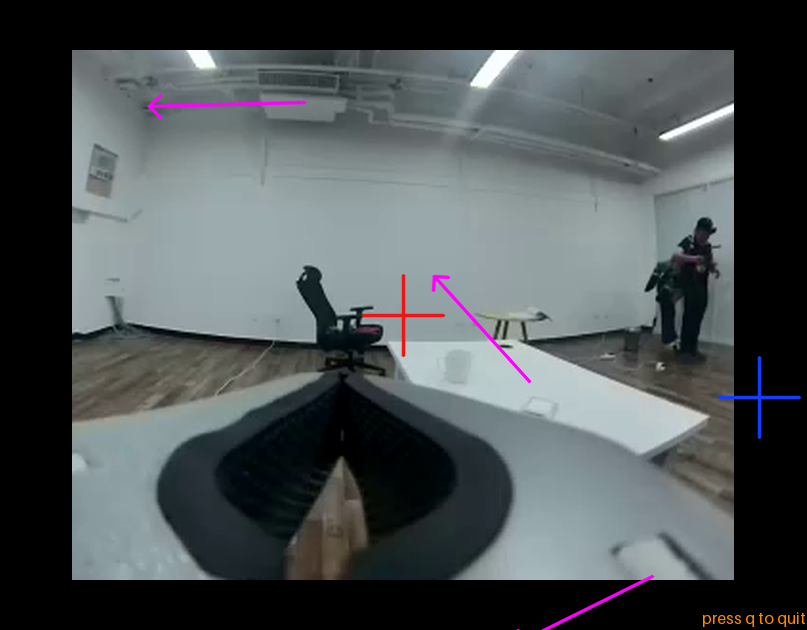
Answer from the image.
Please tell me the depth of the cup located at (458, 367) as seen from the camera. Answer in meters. The depth is 0.82 m.
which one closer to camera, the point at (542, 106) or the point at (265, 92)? The point at (265, 92) is closer.
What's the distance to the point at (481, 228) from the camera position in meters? The depth is 3.53 m.
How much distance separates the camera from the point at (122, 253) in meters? 2.43 m or so.
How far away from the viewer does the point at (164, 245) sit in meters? Looks like 2.65 m.
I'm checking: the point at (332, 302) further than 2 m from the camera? Yes
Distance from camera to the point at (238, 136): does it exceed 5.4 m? No
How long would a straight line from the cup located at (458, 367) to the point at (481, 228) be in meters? I'd say 3.08 m.
